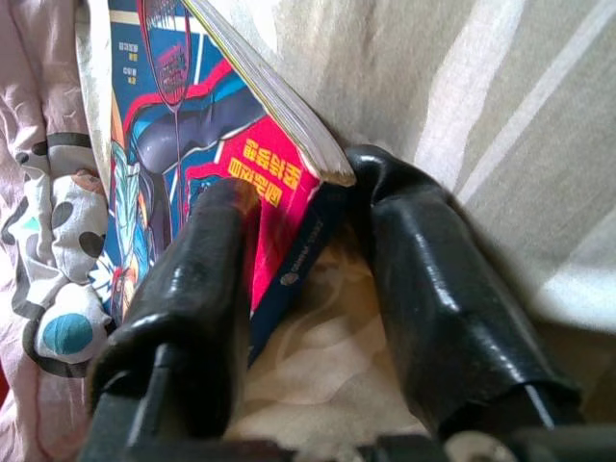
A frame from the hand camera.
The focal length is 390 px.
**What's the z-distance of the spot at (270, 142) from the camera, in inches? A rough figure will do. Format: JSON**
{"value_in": 4}

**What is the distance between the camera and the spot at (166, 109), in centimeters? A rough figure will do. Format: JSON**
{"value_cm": 15}

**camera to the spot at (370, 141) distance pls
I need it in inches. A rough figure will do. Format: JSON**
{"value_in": 3}

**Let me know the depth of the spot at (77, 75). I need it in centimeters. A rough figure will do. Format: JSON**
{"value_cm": 29}

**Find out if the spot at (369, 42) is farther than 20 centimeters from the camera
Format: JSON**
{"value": false}

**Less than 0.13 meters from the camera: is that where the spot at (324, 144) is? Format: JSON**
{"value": true}

